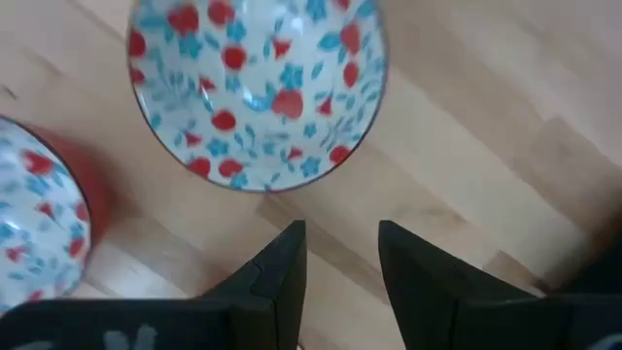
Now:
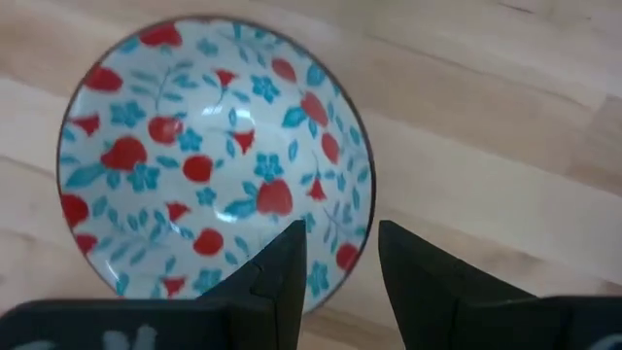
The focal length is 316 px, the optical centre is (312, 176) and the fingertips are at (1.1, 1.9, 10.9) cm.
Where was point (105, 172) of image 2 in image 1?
[165, 26]
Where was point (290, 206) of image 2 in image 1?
[299, 114]
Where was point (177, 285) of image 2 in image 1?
[195, 140]
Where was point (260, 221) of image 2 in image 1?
[271, 118]
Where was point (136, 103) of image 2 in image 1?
out of view
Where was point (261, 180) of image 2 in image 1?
[282, 86]
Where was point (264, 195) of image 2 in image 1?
[280, 99]
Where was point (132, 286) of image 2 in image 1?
[162, 126]
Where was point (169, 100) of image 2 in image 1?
out of view
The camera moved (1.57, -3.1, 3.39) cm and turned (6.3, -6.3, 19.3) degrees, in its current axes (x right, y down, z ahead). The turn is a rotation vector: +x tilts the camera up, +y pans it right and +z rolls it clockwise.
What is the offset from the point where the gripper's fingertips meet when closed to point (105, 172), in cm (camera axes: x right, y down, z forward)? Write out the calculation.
In image 1: (165, 26)
Lens distortion: small
Without the rotation = (165, 26) rotated by (-6.3, 6.3, -19.3) degrees = (177, 118)
Shift in x = 177 − 105 = 72 px
Pixels from centre = 177 − 312 = -135 px
Depth = (focal length × move right − pixels from centre × move ahead) / shift = (316 × 1.57 − (-135) × 3.39) / 72 = (496.12 − (-457.65)) / 72 = 953.77 / 72 = 13.2 cm
Right of the camera = (x − centre x) × depth / focal length = (105 − 312) × 13.2 / 316 = -8.6 cm
Down from the camera = (y − centre y) × depth / focal length = (172 − 176) × 13.2 / 316 = -0.2 cm
From the fingertips = (right, down, depth) − fingertips = (-8.6, -0.2, 13.2) − (1.1, 1.9, 10.9) = (-9.7, -2.1, 2.3) cm
Would the fingertips close on that exact spot? no
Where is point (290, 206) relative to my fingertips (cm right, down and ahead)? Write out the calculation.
In image 1: (299, 114)
Lens distortion: small
Without the rotation = (299, 114) rotated by (-6.3, 6.3, -19.3) degrees = (319, 151)
Shift in y = 151 − 206 = -55 px
Pixels from centre = 151 − 176 = -25 px
Depth = (focal length × move down − pixels from centre × move ahead) / shift = (316 × (-3.1) − (-25) × 3.39) / (-55) = (-979.6 − (-84.75)) / (-55) = -894.85 / (-55) = 16.3 cm
Right of the camera = (x − centre x) × depth / focal length = (290 − 312) × 16.3 / 316 = -1.1 cm
Down from the camera = (y − centre y) × depth / focal length = (206 − 176) × 16.3 / 316 = 1.5 cm
From the fingertips = (right, down, depth) − fingertips = (-1.1, 1.5, 16.3) − (1.1, 1.9, 10.9) = (-2.2, -0.4, 5.4) cm
Would the fingertips close on that exact spot? no
